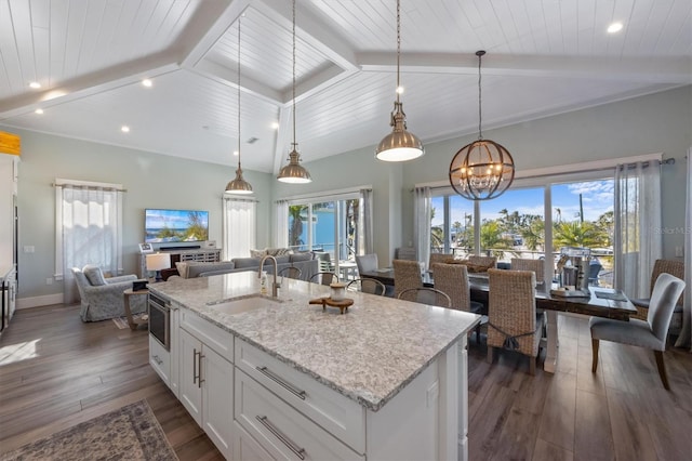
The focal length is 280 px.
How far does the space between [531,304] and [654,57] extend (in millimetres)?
3010

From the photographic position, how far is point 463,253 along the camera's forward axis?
526 cm

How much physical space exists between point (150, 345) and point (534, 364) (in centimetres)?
363

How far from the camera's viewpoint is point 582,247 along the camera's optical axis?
165 inches

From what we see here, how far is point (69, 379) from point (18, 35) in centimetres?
334

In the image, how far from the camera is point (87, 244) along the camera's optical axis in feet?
17.1

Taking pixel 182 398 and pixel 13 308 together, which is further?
pixel 13 308

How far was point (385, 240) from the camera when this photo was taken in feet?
18.5

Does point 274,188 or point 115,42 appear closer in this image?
point 115,42

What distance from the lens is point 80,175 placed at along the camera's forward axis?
17.2 feet

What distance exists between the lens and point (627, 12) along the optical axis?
237cm

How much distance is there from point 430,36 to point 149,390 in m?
4.23

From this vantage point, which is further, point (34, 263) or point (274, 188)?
point (274, 188)

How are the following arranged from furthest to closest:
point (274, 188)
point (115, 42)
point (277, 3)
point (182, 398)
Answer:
point (274, 188) → point (115, 42) → point (277, 3) → point (182, 398)

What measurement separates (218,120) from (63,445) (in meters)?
4.81

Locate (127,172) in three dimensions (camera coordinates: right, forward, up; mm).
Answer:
(-4522, 5734, 1195)

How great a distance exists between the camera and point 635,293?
362cm

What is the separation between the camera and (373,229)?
583 cm

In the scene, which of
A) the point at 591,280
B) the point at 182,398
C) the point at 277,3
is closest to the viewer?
the point at 182,398

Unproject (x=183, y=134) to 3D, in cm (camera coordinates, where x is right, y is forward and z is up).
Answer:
(-324, 554, 191)

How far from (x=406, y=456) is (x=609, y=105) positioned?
5.11 m

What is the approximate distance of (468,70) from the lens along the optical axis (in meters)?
3.22

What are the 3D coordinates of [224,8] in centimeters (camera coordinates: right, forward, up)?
(-109, 249, 199)
